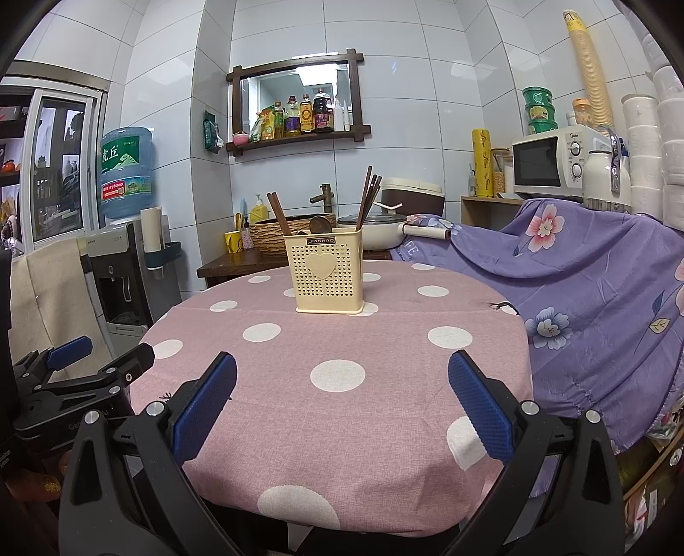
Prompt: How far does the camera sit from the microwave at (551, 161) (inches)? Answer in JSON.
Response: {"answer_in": 25.5}

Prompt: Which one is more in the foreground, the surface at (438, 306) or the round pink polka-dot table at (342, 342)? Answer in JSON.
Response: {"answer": "round pink polka-dot table at (342, 342)"}

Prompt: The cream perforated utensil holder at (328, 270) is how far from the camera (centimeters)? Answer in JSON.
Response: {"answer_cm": 47.6}

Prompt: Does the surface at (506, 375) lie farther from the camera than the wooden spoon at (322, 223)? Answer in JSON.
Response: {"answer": false}

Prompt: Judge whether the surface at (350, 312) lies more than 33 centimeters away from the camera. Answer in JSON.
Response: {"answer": true}

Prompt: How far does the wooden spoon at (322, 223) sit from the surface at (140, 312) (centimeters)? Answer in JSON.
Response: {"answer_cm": 87.0}

